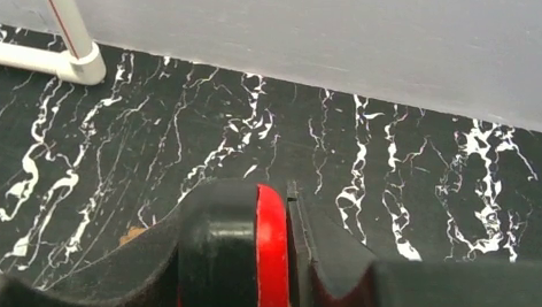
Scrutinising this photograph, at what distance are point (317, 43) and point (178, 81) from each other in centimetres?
16.6

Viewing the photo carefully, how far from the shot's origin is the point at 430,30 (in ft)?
1.581

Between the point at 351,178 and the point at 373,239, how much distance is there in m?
0.068

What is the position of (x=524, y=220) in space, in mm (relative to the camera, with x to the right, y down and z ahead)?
(258, 68, 505)

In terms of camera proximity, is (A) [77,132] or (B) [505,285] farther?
(A) [77,132]

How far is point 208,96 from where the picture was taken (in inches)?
22.21

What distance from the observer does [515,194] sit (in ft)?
1.702

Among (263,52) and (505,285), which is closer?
(505,285)

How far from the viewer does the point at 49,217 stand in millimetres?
486

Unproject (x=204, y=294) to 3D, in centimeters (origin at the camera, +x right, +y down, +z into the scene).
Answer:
(-1.2, 2.5, 9.0)

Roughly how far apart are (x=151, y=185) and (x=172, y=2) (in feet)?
0.632

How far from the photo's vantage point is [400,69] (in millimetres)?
533

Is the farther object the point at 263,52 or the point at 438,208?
the point at 263,52

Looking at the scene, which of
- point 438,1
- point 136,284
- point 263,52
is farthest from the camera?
point 263,52

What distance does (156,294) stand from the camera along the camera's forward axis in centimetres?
7.3

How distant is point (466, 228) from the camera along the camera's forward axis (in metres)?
0.498

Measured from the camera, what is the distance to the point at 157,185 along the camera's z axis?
50.7 cm

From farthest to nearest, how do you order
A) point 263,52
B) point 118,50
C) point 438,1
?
point 118,50
point 263,52
point 438,1

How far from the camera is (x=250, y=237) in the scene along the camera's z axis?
9.0cm

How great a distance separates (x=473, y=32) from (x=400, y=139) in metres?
0.136

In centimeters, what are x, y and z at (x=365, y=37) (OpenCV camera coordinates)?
(9.7, -11.9, 50.6)

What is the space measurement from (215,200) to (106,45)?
0.549 meters

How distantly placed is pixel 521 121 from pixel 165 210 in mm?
404
